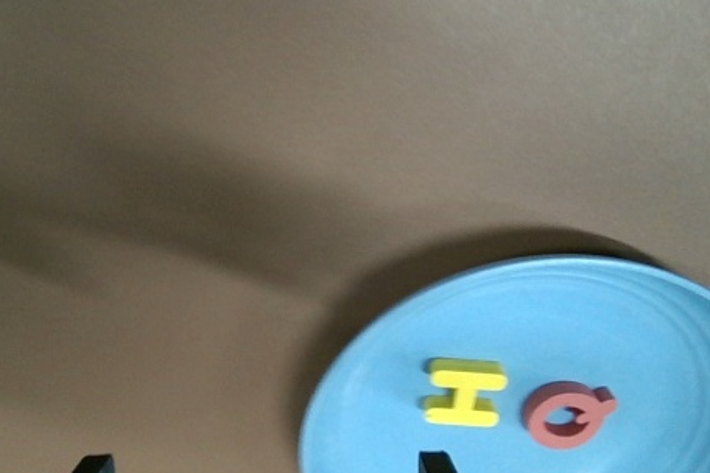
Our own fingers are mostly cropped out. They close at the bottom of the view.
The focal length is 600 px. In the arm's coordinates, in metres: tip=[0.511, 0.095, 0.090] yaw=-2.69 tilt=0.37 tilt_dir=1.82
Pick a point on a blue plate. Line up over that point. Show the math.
Blue plate: at (678, 371)
Where the gripper would land: (295, 289)
Offset right in the image ≈ 0.161 m
Offset up in the image ≈ -0.033 m
Image right, in the arm's axes = (cos(yaw), sin(yaw)) = (cos(-2.69), sin(-2.69)) = (-0.900, -0.436)
Image up, in the arm's axes = (-sin(yaw), cos(yaw)) = (0.436, -0.900)
Move = offset right × image right + offset up × image up = 0.161 × (-0.900, -0.436) + (-0.033) × (0.436, -0.900) = (-0.159, -0.040) m
New position = tip + move = (0.511, 0.095) + (-0.159, -0.040) = (0.352, 0.055) m
Distance to move = √((-0.159)² + (-0.040)²) = 0.164 m
Lined up before moving (within 0.02 m)? 0.164 ≥ 0.02, so no
